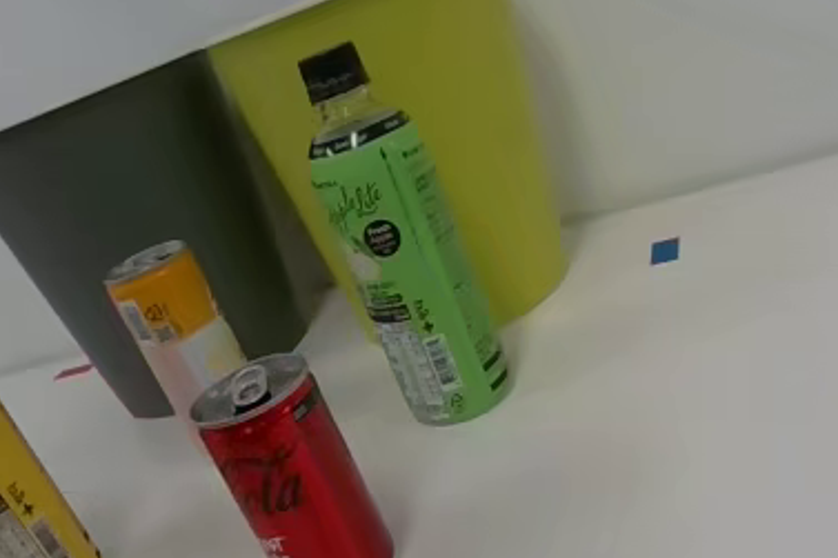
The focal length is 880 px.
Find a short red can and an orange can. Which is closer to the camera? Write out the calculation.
Short red can: pixel (274, 436), depth ~ 34.0 cm
Orange can: pixel (170, 310), depth ~ 49.6 cm
Compare the depths: 34.0 < 49.6
Answer: short red can
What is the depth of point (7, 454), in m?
0.426
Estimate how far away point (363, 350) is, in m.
0.634
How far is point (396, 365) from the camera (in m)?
0.485
